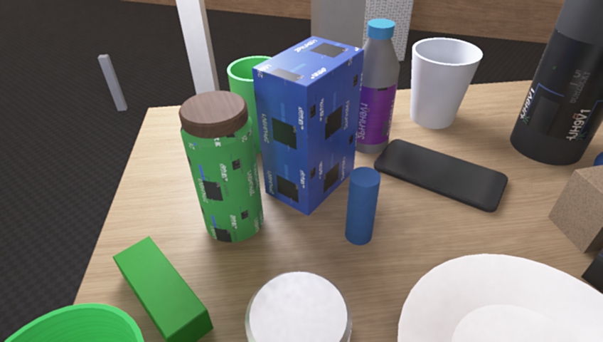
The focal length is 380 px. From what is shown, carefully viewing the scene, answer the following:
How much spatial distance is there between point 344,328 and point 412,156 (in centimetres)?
27.0

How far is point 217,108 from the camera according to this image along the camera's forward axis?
32.4cm

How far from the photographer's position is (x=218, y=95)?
342 mm

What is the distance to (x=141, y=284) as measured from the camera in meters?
0.328

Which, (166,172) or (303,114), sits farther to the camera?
(166,172)

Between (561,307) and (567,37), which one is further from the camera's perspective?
(567,37)

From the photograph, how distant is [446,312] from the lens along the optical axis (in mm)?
328

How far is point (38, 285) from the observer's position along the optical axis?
1.324 m

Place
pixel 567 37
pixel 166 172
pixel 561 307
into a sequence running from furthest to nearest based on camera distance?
pixel 166 172
pixel 567 37
pixel 561 307

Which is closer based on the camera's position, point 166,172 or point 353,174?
point 353,174

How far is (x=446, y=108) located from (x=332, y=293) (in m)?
0.334

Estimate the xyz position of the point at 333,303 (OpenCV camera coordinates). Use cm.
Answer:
(2.6, 10.7, 30.7)

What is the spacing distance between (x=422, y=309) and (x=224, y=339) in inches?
6.70

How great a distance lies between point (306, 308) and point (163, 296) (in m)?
0.120

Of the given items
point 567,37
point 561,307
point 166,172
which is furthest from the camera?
point 166,172

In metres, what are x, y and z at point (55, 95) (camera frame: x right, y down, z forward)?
(-1.530, -0.466, 2.368)

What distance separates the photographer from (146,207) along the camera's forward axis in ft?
1.459

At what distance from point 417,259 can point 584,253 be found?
0.169 metres

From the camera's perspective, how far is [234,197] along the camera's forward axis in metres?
0.356

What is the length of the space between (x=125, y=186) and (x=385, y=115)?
33.6 cm

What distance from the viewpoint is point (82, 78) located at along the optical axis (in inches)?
100.07

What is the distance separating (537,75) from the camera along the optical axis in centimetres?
46.5

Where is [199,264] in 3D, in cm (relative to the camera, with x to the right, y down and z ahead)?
(-10.2, 9.4, 38.2)
